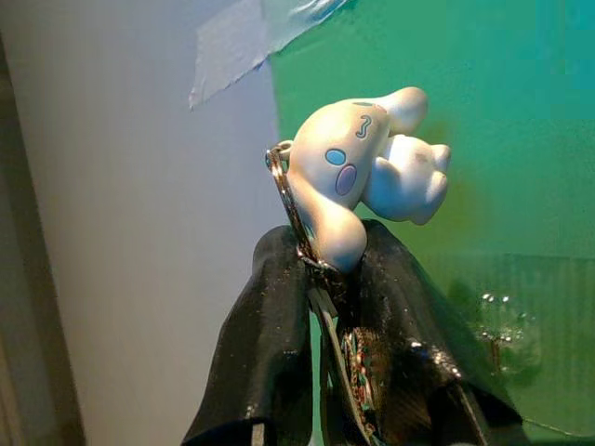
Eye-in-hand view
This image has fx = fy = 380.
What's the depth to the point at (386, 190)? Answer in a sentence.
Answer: In camera coordinates, the point at (386, 190) has a depth of 8.8 centimeters.
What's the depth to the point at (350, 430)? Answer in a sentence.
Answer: In camera coordinates, the point at (350, 430) has a depth of 7.4 centimeters.
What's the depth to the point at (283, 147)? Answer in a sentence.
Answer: In camera coordinates, the point at (283, 147) has a depth of 9.1 centimeters.
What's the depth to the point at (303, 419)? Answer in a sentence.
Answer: In camera coordinates, the point at (303, 419) has a depth of 6.5 centimeters.
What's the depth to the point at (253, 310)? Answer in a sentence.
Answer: In camera coordinates, the point at (253, 310) has a depth of 6.6 centimeters.
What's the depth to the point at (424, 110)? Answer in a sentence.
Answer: In camera coordinates, the point at (424, 110) has a depth of 10.3 centimeters.
